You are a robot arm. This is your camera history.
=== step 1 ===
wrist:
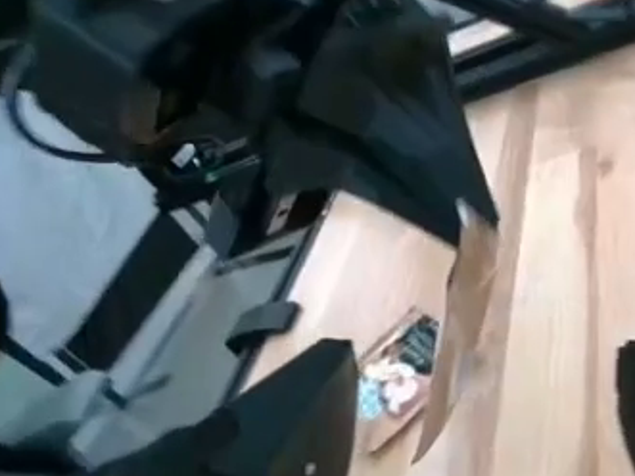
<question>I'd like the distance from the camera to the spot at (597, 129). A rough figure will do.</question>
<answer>40 centimeters</answer>
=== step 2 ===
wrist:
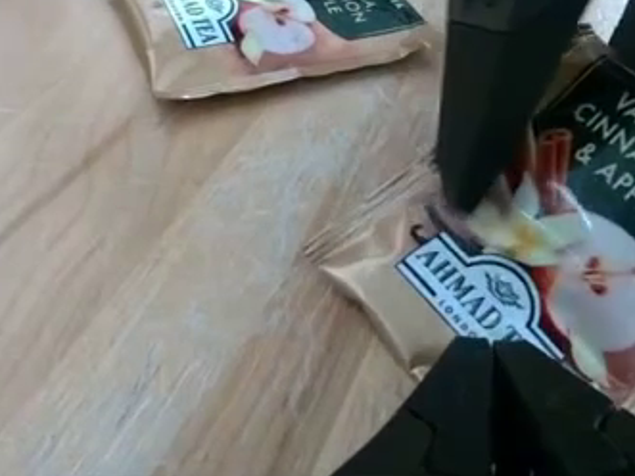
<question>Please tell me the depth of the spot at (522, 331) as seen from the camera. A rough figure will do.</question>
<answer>11 centimeters</answer>
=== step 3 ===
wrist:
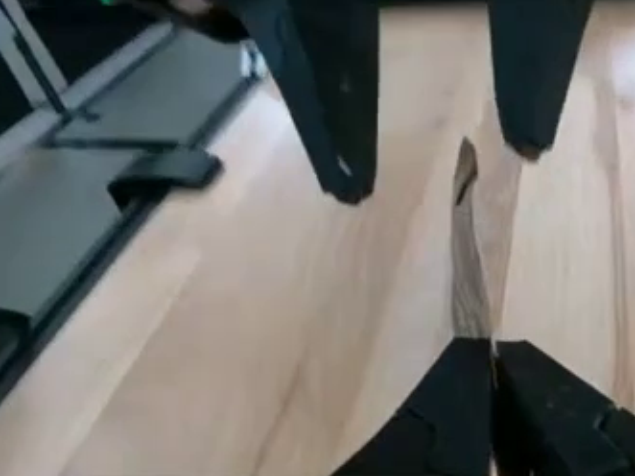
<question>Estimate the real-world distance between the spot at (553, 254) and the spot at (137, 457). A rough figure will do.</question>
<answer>17 centimeters</answer>
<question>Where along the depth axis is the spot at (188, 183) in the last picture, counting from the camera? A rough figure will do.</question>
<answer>35 centimeters</answer>
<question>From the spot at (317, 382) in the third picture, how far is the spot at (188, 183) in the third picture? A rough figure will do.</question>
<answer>16 centimeters</answer>
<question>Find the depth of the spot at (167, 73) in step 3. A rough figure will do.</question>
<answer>271 centimeters</answer>
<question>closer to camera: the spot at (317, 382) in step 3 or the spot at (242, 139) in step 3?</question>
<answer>the spot at (317, 382) in step 3</answer>
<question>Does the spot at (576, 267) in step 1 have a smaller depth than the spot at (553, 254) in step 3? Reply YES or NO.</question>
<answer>NO</answer>
